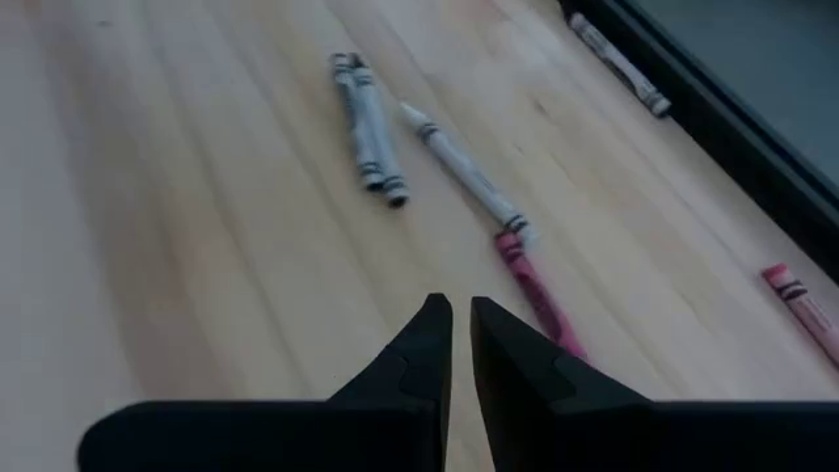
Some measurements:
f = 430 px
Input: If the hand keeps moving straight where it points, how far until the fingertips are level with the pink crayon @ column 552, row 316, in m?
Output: 0.052 m.
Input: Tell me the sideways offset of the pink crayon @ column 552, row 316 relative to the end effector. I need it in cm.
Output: Right: 4.0 cm.
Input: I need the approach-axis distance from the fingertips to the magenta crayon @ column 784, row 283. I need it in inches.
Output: 2.8 in.
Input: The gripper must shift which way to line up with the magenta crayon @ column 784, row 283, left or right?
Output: Right.
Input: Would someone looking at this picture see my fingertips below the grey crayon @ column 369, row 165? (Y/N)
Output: Y.
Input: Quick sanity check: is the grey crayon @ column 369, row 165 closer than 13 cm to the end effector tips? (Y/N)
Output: Y.
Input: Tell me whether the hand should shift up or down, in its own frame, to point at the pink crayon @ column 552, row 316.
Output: Down.
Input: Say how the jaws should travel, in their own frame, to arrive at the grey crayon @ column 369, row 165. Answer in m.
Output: Left: 0.035 m, then up: 0.020 m, then forward: 0.090 m.
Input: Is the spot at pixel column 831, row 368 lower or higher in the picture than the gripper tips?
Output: Lower.
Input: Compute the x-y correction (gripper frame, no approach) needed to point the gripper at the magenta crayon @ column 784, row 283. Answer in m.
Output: Right: 0.145 m, then down: 0.027 m.
